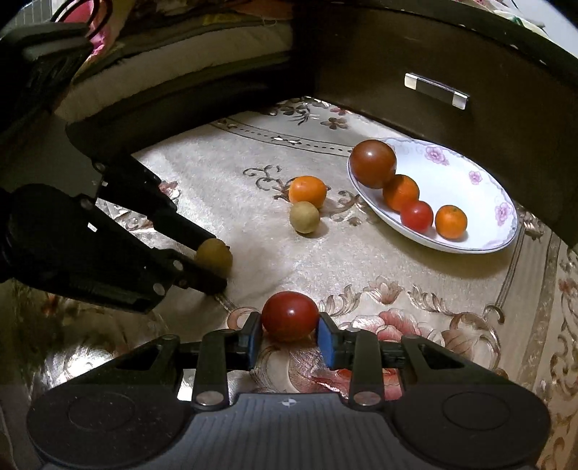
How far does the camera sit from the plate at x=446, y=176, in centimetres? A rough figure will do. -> 26 cm
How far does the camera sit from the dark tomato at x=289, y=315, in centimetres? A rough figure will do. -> 13 cm
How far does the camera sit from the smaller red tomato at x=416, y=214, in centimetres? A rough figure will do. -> 19 cm
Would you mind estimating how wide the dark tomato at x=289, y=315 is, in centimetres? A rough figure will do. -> 3 cm
